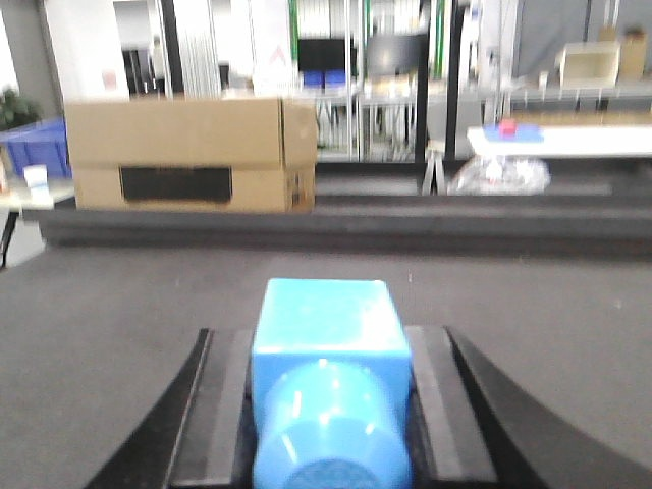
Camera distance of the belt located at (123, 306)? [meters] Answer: 0.813 meters
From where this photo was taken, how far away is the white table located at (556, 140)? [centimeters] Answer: 204.7 centimeters
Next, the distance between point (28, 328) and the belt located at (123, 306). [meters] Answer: 0.135 meters
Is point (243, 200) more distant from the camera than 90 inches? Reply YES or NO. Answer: NO
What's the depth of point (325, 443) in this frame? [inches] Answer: 3.1 inches
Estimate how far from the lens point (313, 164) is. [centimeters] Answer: 116.9 centimeters
